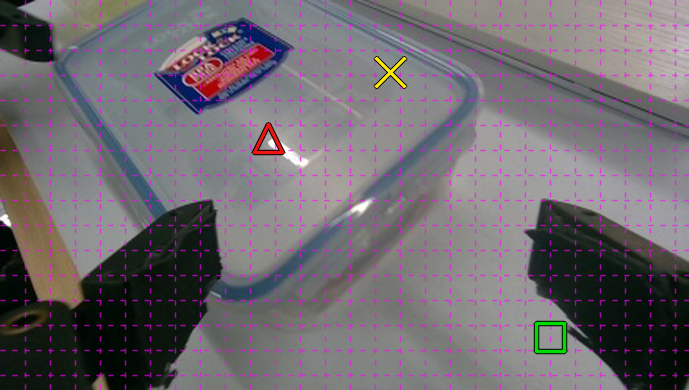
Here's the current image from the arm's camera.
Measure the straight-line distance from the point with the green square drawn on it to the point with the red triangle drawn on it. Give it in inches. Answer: ~5.4 inches.
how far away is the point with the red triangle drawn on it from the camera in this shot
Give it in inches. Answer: ~5.1 inches.
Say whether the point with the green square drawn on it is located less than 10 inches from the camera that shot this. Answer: Yes.
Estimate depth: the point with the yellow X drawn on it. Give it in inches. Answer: ~5.6 inches.
